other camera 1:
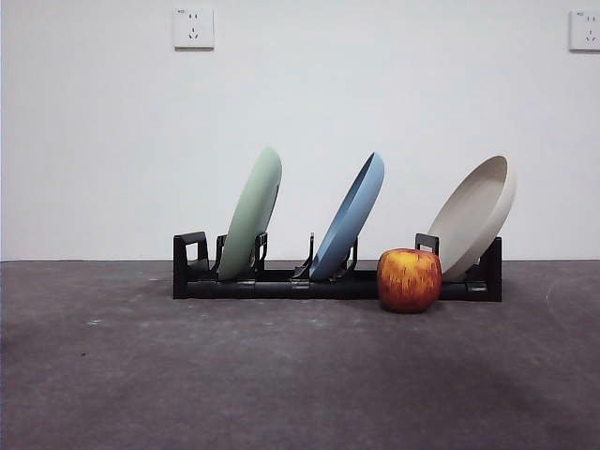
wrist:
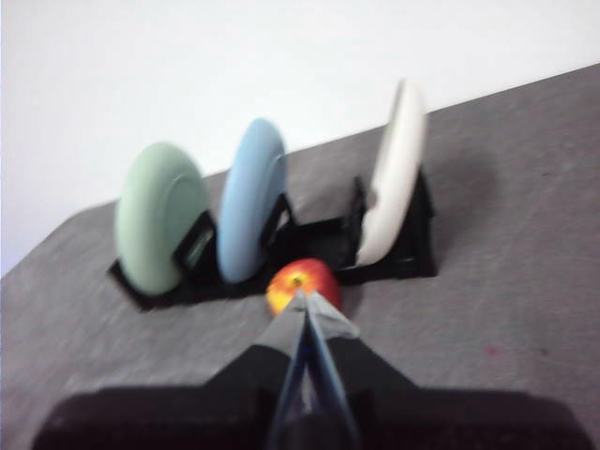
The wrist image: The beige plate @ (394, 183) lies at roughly 13.7 inches from the camera.
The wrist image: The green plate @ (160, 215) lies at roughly 18.8 inches from the camera.
